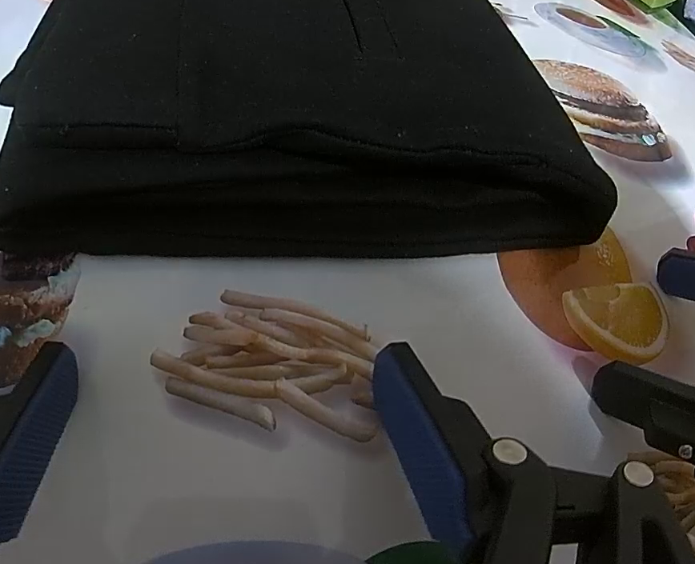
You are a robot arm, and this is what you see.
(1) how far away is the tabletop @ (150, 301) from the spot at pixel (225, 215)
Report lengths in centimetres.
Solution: 3.2 centimeters
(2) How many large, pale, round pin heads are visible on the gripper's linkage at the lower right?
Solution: There are two large, pale pin heads.
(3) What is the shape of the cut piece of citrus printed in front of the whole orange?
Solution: A wedge
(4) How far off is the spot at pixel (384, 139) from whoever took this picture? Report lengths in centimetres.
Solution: 13.1 centimeters
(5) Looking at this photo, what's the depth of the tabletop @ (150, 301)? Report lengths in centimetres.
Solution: 12.8 centimeters
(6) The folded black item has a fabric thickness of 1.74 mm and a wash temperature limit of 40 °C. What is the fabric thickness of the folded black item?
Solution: 1.74 mm
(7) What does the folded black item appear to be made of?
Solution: It appears to be made of fabric.
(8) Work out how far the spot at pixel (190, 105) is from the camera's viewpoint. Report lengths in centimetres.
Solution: 12.5 centimeters
